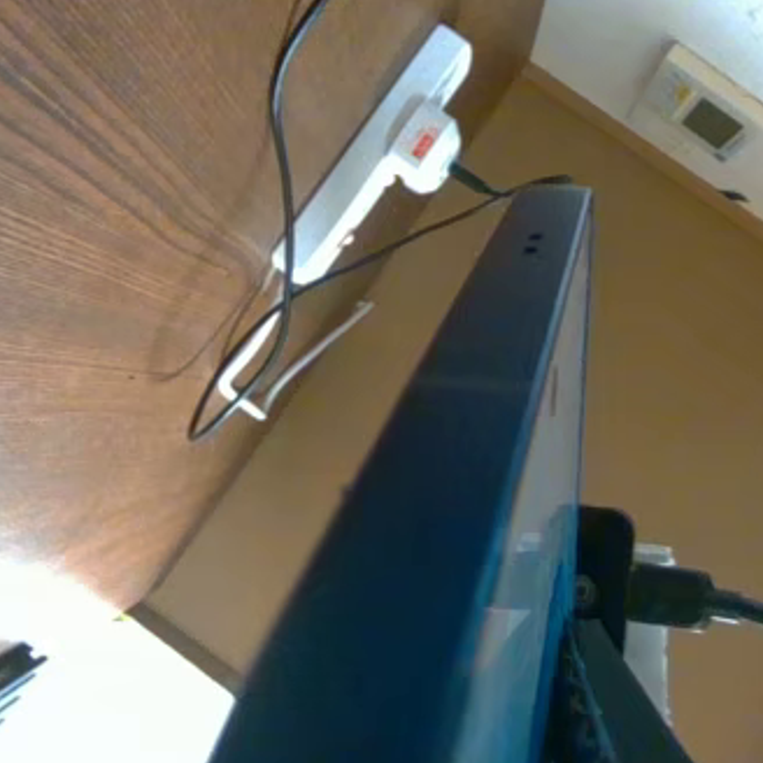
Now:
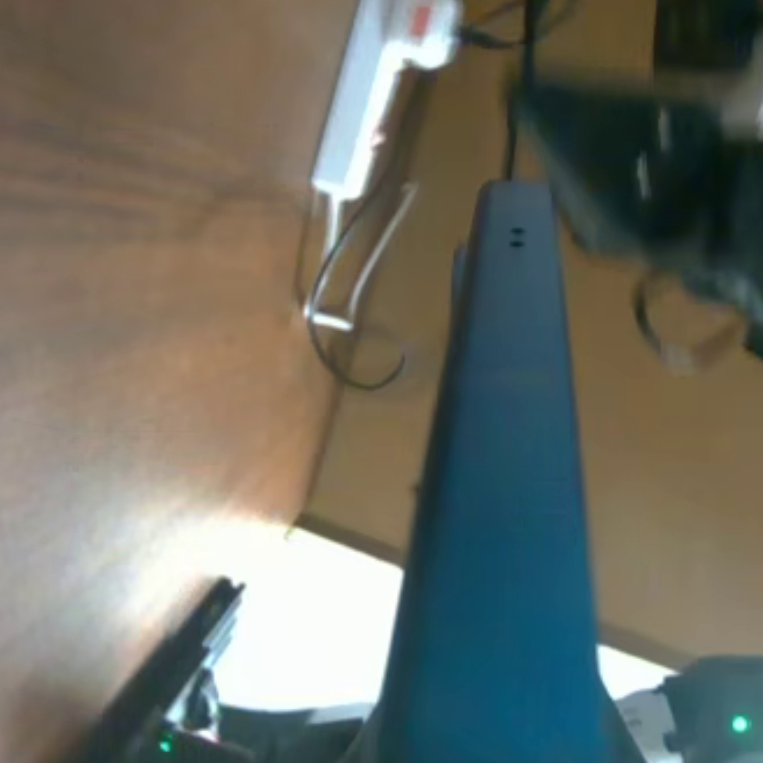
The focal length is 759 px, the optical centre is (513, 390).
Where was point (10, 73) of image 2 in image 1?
[6, 3]
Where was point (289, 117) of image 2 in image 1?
[272, 183]
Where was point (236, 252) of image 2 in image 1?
[171, 288]
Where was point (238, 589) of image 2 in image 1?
[36, 662]
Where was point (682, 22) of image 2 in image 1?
moved
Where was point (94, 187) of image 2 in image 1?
[48, 154]
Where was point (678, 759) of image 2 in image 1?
out of view
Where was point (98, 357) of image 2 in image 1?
out of view
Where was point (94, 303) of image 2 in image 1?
out of view
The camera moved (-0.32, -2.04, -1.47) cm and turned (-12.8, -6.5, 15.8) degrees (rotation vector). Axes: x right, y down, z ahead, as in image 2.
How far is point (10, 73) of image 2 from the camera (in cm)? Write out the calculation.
In image 1: (6, 3)
Lens distortion: small
Without the rotation = (6, 3) rotated by (12.8, 6.5, -15.8) degrees = (-42, -37)
Disparity in y = -37 − 73 = -110 px
Pixels from centre = -37 − 390 = -427 px
Depth = (focal length × move down − pixels from centre × move ahead) ÷ disparity = (759 × (-2.04) − (-427) × (-1.47)) ÷ (-110) = (-1548.36 − 627.69) ÷ (-110) = -2176.05 ÷ (-110) = 19.8 cm
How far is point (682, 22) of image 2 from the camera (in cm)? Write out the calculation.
In image 1: it moved, so can't triangulate
Depth ≈ 33.6 cm
